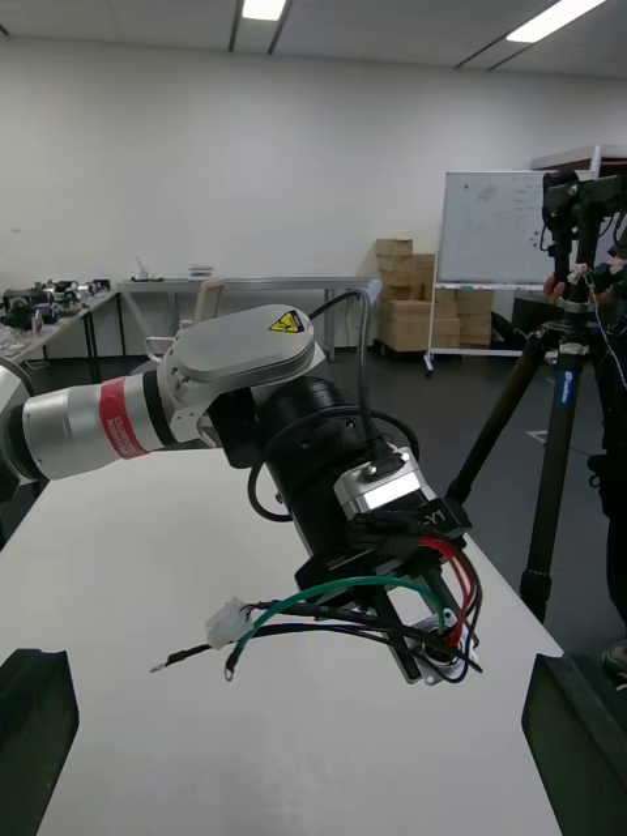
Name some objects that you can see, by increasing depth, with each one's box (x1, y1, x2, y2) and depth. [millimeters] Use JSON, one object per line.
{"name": "grey desk", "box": [0, 451, 560, 836], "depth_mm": 740}
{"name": "black tripod", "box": [447, 174, 627, 622], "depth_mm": 881}
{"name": "grey desk", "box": [4, 290, 125, 383], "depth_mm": 2376}
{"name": "whiteboard", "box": [438, 171, 553, 283], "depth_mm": 4083}
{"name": "cardboard box", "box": [435, 289, 458, 319], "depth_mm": 4608}
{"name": "cardboard box", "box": [376, 239, 413, 256], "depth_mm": 4625}
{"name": "cardboard box", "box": [410, 253, 435, 273], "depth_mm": 4629}
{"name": "grey desk", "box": [116, 277, 380, 362], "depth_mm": 4636}
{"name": "cardboard box", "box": [456, 290, 495, 316], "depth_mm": 4670}
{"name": "cardboard box", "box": [378, 256, 410, 272], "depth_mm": 4676}
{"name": "cardboard box", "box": [380, 283, 423, 300], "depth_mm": 4719}
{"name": "cardboard box", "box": [460, 314, 491, 347], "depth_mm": 4748}

